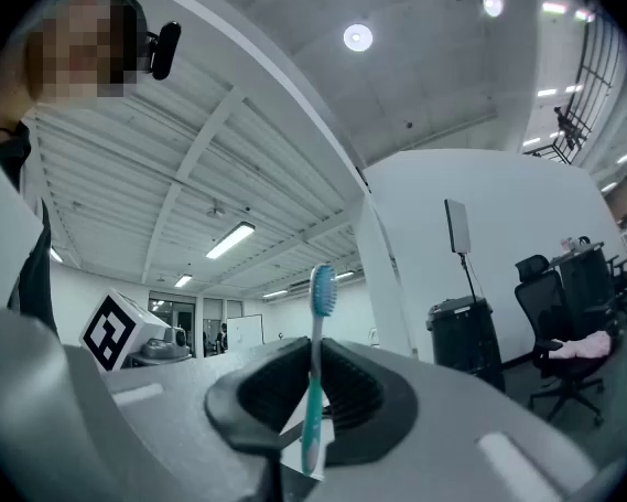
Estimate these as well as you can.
Checking: how far is point (x=312, y=174) from my camera right now, in metres? A rough figure will do.
=> 1.7
Distance, point (x=294, y=294) to point (x=456, y=355), in metres? A rough figure will do.
=> 3.9
Is point (x=456, y=355) in front of point (x=166, y=263), as seen from the camera? (yes/no)
=> Yes.
What is the distance between the camera and point (x=294, y=294), in metres? A rough figure will do.
=> 4.4
